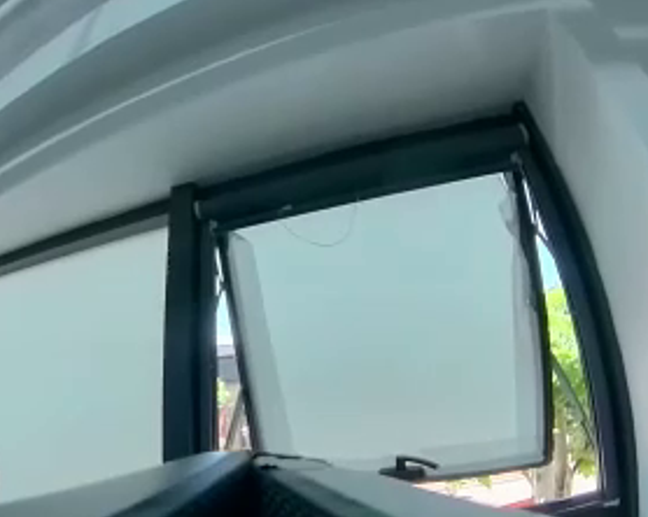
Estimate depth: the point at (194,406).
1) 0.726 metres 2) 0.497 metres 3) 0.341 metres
1) 0.726 metres
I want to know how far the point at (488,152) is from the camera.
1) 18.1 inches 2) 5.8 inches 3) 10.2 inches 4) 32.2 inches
4) 32.2 inches
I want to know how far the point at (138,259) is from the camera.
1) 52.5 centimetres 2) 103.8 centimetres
2) 103.8 centimetres
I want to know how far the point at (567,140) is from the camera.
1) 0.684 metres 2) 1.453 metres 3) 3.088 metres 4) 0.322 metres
1) 0.684 metres
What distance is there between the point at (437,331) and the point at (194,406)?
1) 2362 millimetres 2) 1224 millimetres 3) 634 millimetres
3) 634 millimetres
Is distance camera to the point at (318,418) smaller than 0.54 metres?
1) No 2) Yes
1) No
